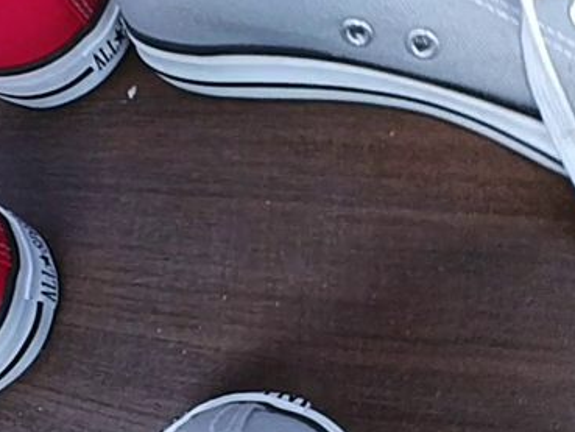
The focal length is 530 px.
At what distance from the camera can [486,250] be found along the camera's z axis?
0.155 metres

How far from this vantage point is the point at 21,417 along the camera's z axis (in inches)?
6.10

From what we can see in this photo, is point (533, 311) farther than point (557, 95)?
Yes

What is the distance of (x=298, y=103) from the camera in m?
0.178

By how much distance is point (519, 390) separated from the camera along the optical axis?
5.57 inches

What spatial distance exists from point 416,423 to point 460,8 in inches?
4.44

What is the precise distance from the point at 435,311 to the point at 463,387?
2.4cm

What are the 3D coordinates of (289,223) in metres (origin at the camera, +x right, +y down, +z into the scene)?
(0.000, 0.002, 0.165)

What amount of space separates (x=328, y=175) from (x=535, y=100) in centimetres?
6.9

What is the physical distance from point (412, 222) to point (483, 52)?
0.057 m

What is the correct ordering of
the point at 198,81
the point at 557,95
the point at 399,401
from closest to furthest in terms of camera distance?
the point at 557,95 < the point at 399,401 < the point at 198,81

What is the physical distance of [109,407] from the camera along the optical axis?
0.153 metres

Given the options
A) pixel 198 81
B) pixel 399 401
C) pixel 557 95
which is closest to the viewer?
pixel 557 95

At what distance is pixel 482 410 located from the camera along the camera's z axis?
14.1 centimetres

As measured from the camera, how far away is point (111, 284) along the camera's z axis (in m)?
0.166

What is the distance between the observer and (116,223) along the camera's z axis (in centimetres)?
17.2

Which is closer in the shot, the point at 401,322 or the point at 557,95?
the point at 557,95

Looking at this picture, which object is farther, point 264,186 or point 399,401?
point 264,186

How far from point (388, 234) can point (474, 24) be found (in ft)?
0.222

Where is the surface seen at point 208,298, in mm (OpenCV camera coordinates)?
(-24, 25, 161)

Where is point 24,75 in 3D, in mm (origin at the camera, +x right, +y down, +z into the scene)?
(-91, -51, 166)

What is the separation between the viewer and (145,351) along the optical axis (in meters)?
0.158
